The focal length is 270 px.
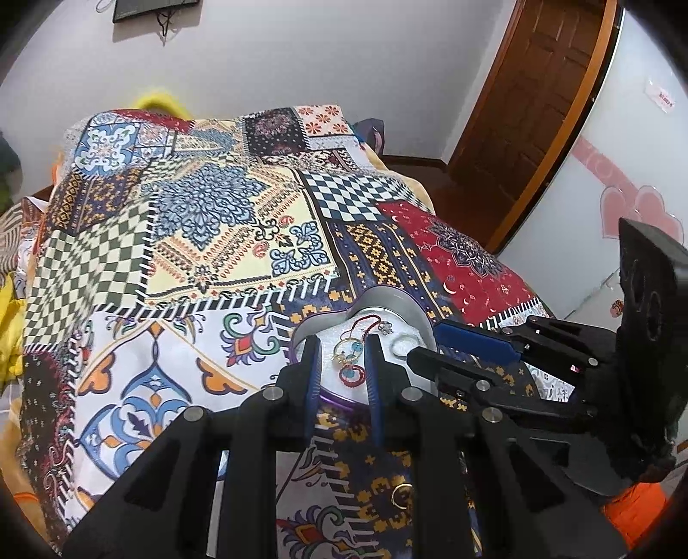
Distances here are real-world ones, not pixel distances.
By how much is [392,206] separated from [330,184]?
8.8cm

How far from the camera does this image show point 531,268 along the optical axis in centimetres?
99.2

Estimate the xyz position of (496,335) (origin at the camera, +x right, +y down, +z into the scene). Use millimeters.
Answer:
(91, 35, 138)

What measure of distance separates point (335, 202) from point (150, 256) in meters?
0.205

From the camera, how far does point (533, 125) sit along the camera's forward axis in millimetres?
1167

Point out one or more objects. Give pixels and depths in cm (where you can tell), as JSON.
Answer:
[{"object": "gold ring", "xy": [402, 495]}, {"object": "wooden door", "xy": [538, 108], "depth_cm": 108.9}, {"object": "heart-shaped metal tin", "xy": [389, 298], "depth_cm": 19.5}]

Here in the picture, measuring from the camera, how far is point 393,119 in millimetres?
1511

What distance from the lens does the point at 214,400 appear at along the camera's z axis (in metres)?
0.143

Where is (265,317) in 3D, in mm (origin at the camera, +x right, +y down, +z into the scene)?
(-62, 31, 198)

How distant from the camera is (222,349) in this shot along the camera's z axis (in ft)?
0.563

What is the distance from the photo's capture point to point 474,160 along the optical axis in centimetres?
170.4

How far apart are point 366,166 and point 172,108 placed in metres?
1.028

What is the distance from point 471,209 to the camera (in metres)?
1.763

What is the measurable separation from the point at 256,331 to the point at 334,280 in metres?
0.078

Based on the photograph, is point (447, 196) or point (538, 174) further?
point (447, 196)

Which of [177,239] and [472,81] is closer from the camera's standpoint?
[177,239]

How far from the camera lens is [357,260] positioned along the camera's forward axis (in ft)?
0.785

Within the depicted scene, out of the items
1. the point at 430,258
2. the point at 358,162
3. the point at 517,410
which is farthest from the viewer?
the point at 358,162
